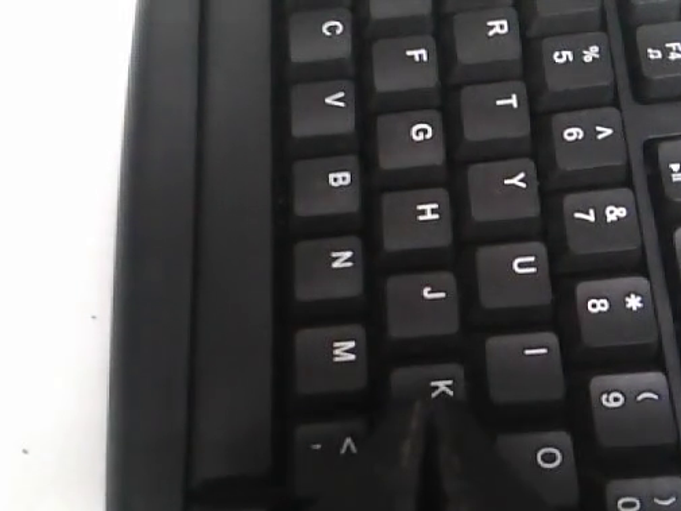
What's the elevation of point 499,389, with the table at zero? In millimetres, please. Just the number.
20
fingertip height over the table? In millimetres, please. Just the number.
25
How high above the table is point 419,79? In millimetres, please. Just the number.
18
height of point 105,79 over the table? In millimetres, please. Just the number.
0
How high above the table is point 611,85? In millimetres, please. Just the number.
18
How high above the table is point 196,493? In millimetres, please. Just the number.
17
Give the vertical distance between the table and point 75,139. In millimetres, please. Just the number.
0
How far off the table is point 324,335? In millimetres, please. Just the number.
20
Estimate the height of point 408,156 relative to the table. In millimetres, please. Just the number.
18
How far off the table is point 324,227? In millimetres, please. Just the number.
18
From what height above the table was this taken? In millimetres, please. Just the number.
149
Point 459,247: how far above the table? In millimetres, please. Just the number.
17
